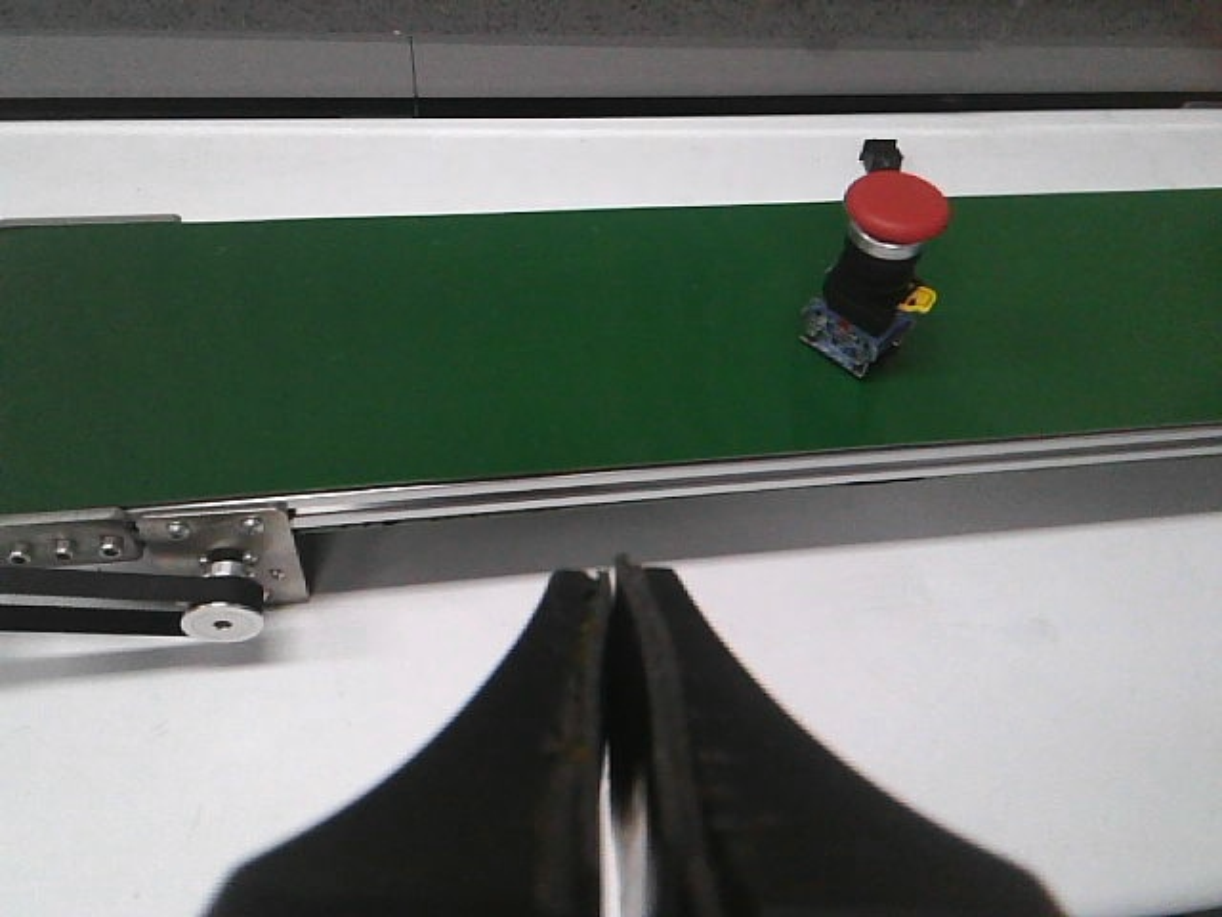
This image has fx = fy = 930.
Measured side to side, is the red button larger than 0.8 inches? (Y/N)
Y

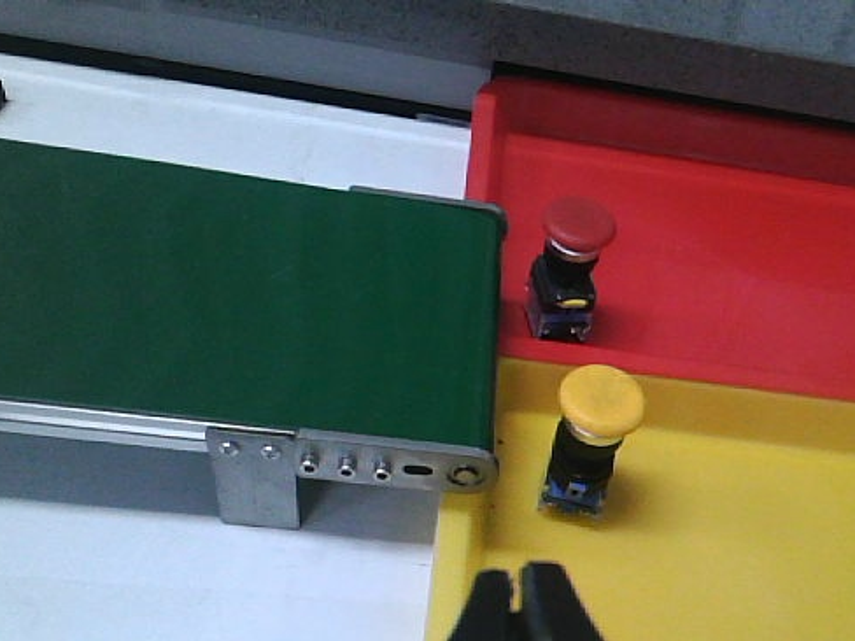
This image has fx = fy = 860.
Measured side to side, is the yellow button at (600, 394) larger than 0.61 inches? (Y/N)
Y

